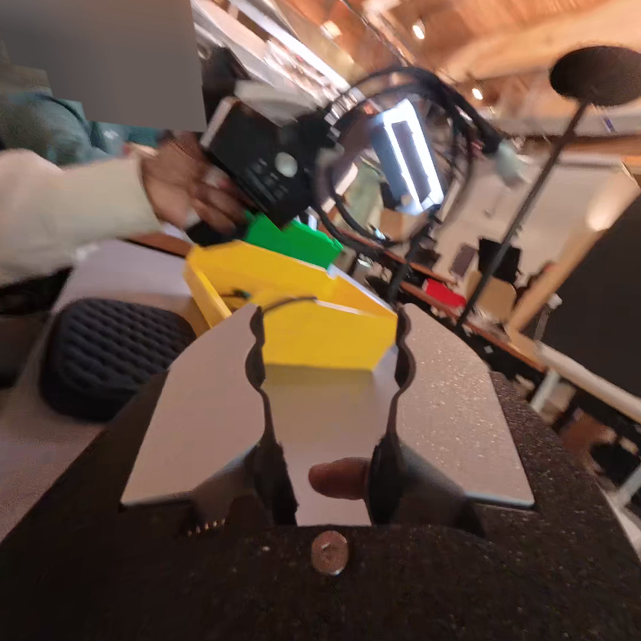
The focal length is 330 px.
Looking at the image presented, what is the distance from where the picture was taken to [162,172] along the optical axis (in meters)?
0.28

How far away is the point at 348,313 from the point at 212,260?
0.782 feet

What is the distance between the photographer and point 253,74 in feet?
16.83

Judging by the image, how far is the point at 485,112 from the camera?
3831 millimetres

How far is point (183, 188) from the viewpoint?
285mm

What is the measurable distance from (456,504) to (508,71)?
4770 millimetres

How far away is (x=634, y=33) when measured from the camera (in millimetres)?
2464

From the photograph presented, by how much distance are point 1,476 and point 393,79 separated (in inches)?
35.01

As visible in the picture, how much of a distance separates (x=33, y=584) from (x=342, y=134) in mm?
252

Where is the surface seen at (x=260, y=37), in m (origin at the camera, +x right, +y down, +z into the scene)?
(-0.825, -3.997, 4.780)

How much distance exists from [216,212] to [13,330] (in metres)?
0.26

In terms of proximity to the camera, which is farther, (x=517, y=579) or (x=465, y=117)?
(x=465, y=117)

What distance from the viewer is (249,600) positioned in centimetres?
4.5

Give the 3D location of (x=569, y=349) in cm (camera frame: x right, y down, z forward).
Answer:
(36.3, 4.3, 45.3)

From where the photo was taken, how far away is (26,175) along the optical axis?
261 millimetres

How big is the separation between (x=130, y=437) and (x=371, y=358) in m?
0.48

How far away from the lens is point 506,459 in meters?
0.07

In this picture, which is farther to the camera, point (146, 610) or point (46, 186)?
point (46, 186)

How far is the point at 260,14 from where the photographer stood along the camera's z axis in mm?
3932

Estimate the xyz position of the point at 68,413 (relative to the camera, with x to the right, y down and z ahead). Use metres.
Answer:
(-0.177, 0.067, 0.239)
